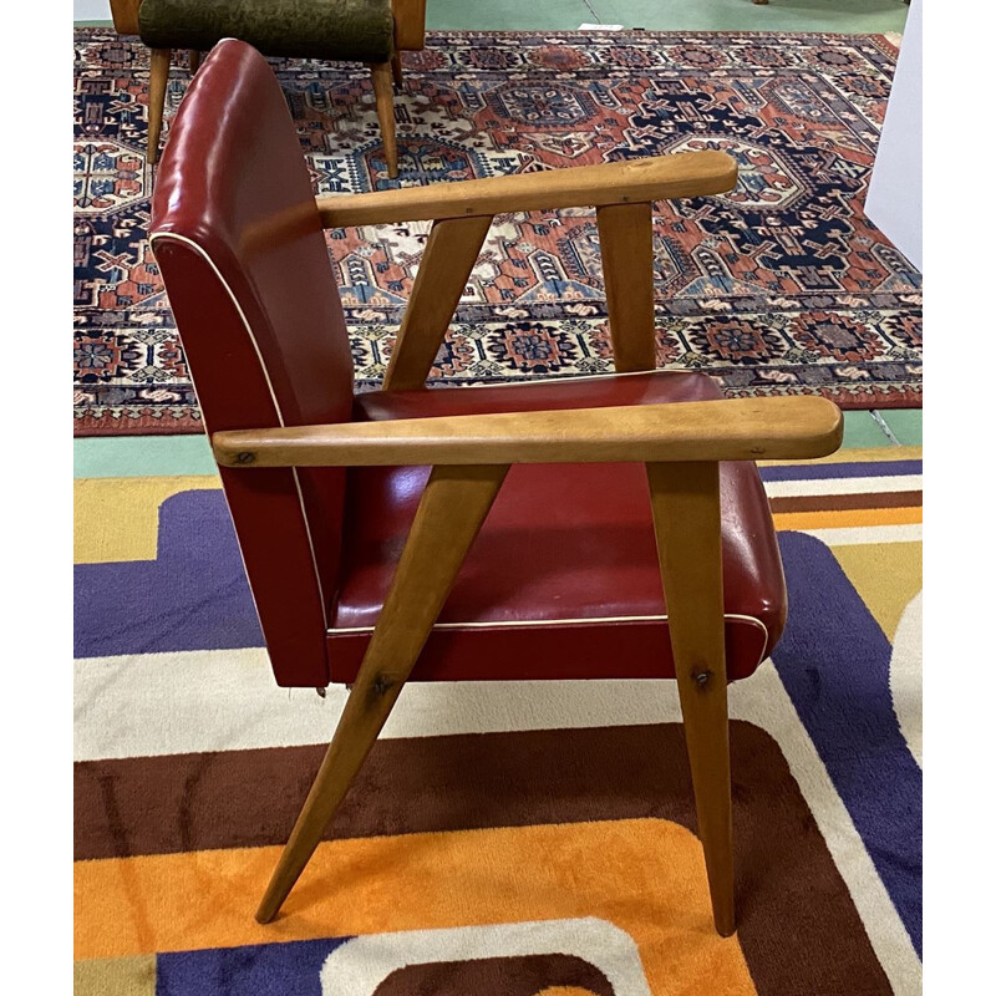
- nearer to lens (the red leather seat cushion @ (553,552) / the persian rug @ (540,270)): red leather seat cushion
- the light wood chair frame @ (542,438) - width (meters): 0.65
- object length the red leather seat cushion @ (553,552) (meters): 0.48
